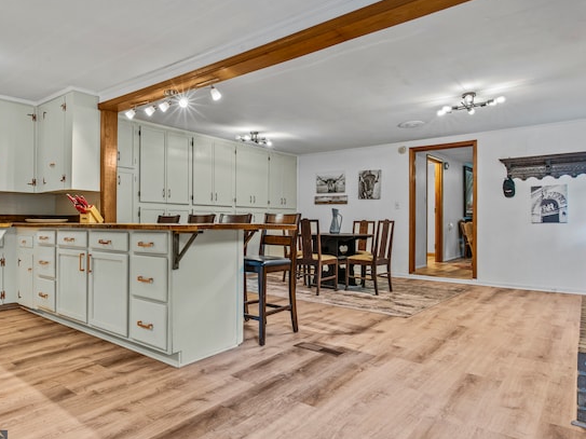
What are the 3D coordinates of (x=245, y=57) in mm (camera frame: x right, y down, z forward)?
(-356, -1209, 2897)

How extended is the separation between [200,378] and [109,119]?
10.2 ft

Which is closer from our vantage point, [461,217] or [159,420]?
[159,420]

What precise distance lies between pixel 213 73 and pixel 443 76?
6.78 ft

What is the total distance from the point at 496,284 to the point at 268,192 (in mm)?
4010

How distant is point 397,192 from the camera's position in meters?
6.69

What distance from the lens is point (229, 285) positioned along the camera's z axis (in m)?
2.65

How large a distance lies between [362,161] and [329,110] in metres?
2.56

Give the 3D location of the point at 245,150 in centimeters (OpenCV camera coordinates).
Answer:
(-83, -121, 675)

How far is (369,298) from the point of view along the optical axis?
4.56 metres

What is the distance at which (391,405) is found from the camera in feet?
6.25

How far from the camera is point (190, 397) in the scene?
1.93 m

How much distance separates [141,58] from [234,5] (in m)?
1.20

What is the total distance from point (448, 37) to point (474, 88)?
132 centimetres

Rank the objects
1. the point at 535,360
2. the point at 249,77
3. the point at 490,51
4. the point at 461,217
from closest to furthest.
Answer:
the point at 535,360
the point at 490,51
the point at 249,77
the point at 461,217

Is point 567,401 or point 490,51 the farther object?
point 490,51

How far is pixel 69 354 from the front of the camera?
8.31ft

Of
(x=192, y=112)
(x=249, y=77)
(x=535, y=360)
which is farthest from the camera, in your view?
(x=192, y=112)

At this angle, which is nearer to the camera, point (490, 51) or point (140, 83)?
point (490, 51)

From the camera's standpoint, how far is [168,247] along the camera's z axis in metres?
2.33

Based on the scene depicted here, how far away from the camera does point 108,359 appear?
8.01 ft

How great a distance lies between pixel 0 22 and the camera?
2603 millimetres

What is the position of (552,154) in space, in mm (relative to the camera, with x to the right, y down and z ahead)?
(3483, -871, 5308)
